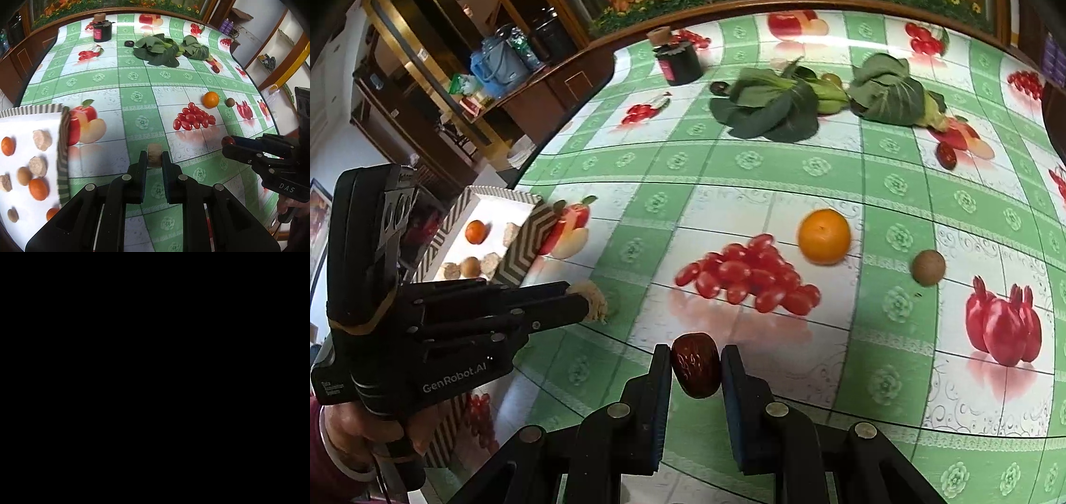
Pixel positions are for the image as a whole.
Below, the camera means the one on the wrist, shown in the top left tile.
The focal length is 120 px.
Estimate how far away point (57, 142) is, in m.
0.10
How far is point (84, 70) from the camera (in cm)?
20.2
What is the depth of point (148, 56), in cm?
24.6
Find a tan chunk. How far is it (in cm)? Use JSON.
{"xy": [154, 157], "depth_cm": 12.1}
